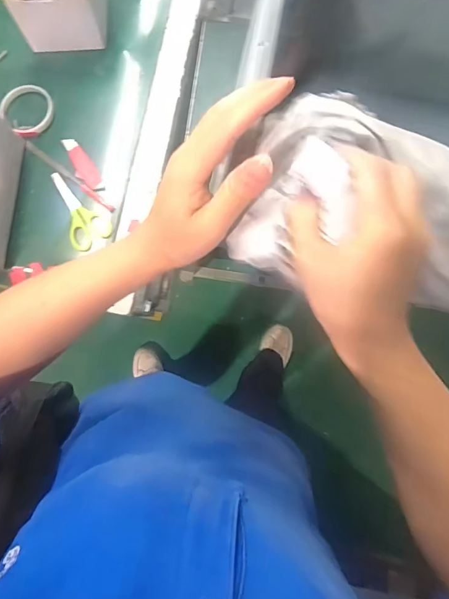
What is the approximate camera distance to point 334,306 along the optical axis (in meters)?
0.245

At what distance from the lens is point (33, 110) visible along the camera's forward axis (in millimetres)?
565

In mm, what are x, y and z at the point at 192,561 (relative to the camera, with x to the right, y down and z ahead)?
(-20, 123, 241)

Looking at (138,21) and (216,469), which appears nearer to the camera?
(216,469)

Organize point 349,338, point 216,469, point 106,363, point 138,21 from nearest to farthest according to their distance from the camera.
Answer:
1. point 349,338
2. point 216,469
3. point 138,21
4. point 106,363

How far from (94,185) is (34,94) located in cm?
19.3

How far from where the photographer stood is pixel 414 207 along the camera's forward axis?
234 mm

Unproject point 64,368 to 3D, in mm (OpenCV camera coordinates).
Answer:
(-458, 173, 1167)

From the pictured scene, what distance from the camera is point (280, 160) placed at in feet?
0.826

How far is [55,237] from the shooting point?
1.832 ft

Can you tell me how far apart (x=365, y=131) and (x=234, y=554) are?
9.74 inches

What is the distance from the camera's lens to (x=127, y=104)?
574 millimetres

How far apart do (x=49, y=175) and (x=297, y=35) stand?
1.311ft

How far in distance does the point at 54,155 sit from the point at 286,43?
37.4 centimetres

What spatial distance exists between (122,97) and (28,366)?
470mm

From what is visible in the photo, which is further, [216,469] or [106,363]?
[106,363]

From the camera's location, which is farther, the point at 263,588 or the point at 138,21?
the point at 138,21

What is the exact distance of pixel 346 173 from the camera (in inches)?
8.65

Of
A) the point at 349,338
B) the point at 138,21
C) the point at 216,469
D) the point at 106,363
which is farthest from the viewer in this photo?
the point at 106,363

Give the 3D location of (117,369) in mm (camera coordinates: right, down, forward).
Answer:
(-329, 182, 1252)

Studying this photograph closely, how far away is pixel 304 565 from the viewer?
0.267 metres

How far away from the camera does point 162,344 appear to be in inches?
50.26

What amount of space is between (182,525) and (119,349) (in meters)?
1.038
